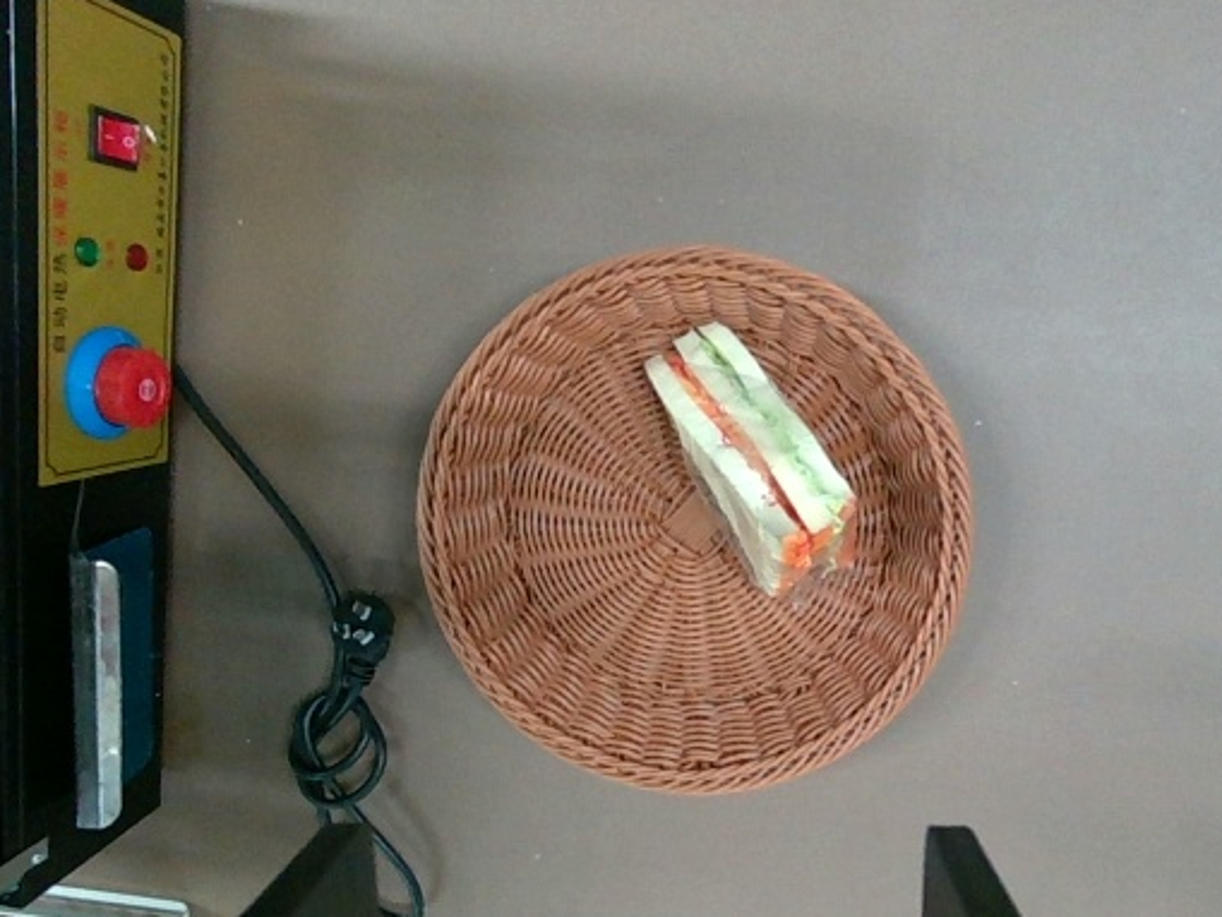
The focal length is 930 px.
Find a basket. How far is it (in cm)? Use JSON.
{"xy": [553, 649], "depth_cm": 54.7}
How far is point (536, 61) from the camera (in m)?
0.50
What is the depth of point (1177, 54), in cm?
47.5
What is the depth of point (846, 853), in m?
0.58
